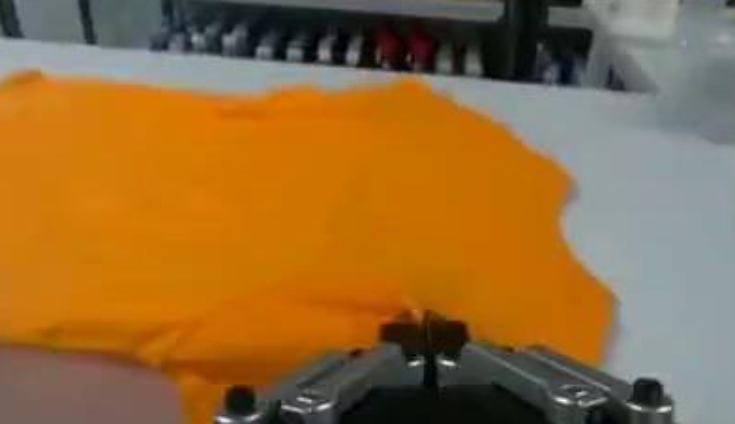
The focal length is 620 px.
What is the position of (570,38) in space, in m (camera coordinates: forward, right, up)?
(1.500, 0.505, 0.429)

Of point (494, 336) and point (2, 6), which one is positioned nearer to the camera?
point (494, 336)

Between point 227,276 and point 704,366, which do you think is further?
point 227,276

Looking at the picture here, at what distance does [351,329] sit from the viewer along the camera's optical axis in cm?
34.3

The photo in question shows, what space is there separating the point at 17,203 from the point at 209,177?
5.23 inches

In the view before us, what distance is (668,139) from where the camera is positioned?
1.999 ft

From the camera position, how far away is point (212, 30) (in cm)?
155.2

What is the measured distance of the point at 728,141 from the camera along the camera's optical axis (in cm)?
61.1

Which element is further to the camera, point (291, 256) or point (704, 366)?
point (291, 256)

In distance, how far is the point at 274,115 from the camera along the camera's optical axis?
2.003 ft

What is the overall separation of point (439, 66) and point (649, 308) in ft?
3.811

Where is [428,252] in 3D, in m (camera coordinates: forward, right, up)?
(0.419, 0.042, -0.027)

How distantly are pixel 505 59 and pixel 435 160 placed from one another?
36.28 inches

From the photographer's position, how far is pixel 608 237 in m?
0.447

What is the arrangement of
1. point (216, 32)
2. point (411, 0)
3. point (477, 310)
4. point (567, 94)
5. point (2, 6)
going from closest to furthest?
point (477, 310), point (567, 94), point (411, 0), point (216, 32), point (2, 6)

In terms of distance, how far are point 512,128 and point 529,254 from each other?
0.230 m

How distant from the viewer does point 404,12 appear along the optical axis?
137.8 cm

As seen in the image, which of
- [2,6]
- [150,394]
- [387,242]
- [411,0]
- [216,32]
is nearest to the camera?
[150,394]

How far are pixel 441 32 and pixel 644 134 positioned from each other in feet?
3.334

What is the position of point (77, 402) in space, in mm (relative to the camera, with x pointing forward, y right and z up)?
(309, -139, -92)

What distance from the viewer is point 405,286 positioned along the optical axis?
15.09 inches

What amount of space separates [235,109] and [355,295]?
31.1cm

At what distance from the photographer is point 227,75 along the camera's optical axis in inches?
28.14
